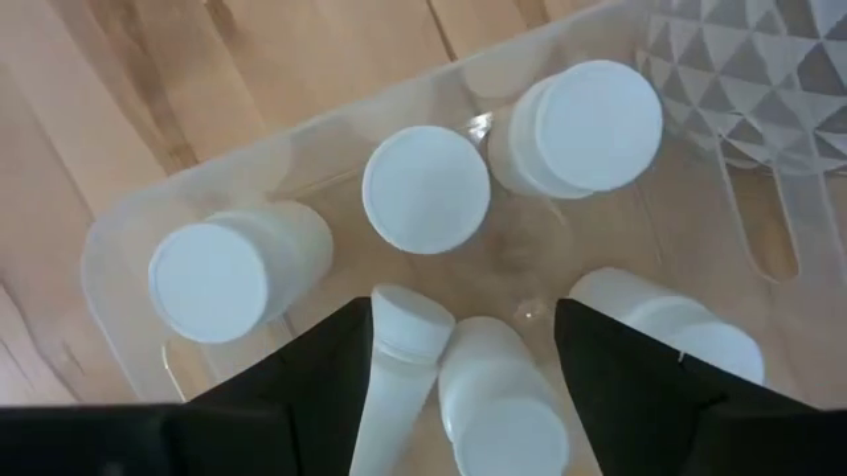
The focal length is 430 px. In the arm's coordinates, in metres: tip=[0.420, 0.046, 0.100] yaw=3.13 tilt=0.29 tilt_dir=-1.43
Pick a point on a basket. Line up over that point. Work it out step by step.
Basket: pixel (118, 228)
Spot straight below the gripper: (458, 269)
Error right in the image ~ -0.156 m
Error up in the image ~ 0.021 m
Image right, in the arm's axes = (cos(yaw), sin(yaw)) = (cos(3.13), sin(3.13)) = (-1.000, 0.012)
Image up, in the arm's axes = (-sin(yaw), cos(yaw)) = (-0.012, -1.000)
Move = error right * image right + error up * image up = -0.156 * (-1.000, 0.012) + 0.021 * (-0.012, -1.000) = (0.156, -0.023) m
Goal = tip + move = (0.420, 0.046) + (0.156, -0.023) = (0.576, 0.023) m
Distance to move = sqrt(0.156**2 + (-0.023)**2) = 0.158 m
Lined up to begin with (within 0.02 m)? 0.158 >= 0.02, so no
